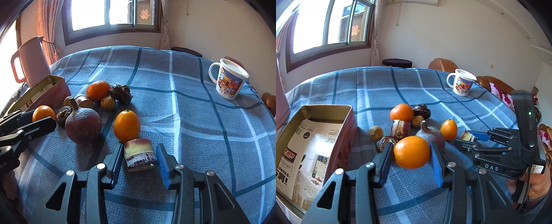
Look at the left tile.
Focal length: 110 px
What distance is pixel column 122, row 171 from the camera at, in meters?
Approx. 0.113 m
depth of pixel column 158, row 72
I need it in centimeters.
Approx. 28.6 cm
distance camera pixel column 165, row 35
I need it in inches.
Approx. 64.0 in
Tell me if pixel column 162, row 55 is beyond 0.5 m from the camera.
No
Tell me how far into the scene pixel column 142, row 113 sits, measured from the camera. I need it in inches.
Approx. 6.9 in
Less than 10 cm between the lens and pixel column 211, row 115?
No
